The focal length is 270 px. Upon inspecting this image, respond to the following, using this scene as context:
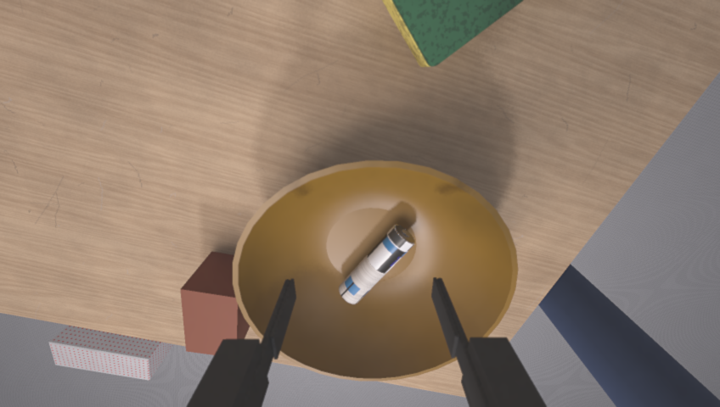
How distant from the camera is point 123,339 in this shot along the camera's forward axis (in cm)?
113.2

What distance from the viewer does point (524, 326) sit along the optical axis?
57.77 inches

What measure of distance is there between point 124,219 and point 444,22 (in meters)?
0.235

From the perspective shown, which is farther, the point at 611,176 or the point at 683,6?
the point at 611,176

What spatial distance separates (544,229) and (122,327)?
1.170 feet

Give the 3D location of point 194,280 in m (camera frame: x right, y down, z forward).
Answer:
(-0.108, 0.050, 0.178)

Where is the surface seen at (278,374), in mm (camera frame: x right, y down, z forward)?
(-493, 1030, 1645)

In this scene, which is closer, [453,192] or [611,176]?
[453,192]

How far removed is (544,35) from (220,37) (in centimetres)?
17.2

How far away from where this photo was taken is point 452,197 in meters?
0.152

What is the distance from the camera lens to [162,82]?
0.155 meters

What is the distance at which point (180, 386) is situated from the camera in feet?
5.565

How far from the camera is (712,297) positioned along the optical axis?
1375 mm

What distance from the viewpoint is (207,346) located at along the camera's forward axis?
7.57 inches

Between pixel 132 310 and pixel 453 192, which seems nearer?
pixel 453 192

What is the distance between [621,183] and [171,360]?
211.5 centimetres

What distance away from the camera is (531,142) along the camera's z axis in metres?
0.170

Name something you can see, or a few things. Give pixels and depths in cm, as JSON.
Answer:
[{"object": "block", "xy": [211, 306], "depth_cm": 17.6}, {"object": "battery", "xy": [376, 264], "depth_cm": 18.2}, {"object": "bowl", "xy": [401, 301], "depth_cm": 21.2}]
